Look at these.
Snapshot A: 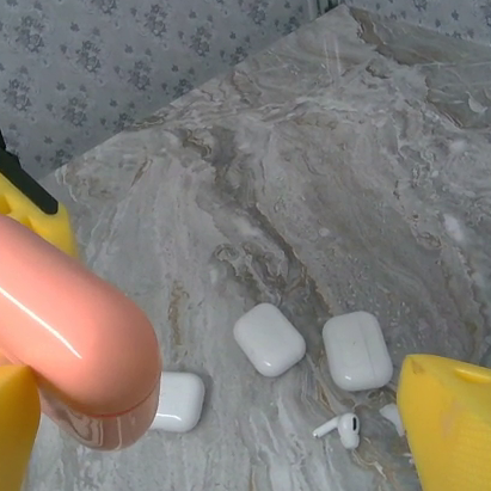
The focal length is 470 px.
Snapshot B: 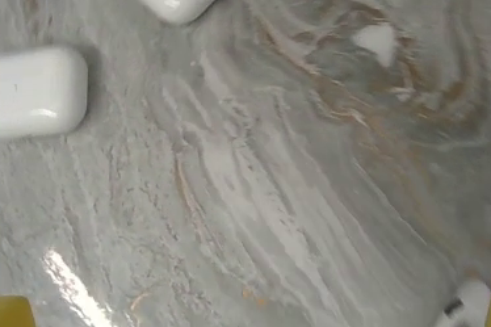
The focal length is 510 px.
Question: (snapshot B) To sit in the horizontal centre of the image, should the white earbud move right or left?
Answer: left

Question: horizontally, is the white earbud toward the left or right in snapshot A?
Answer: right

